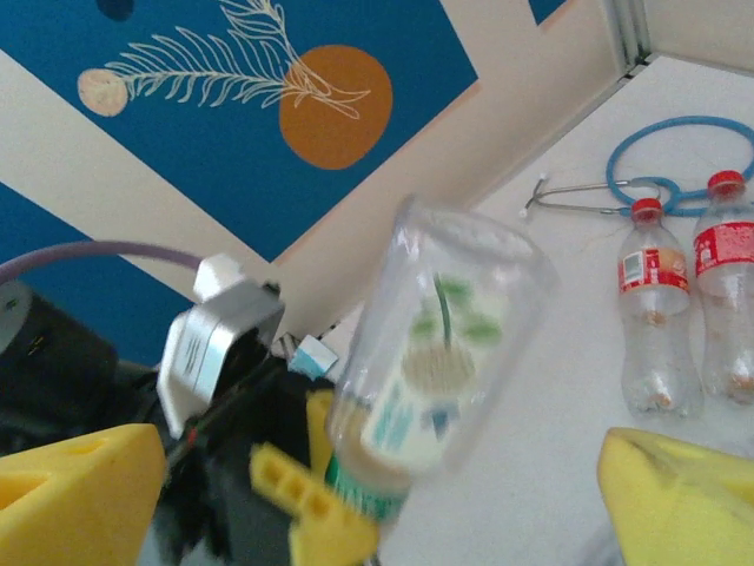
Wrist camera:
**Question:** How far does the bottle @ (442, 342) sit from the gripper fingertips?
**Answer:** Estimated at 0.060 m.

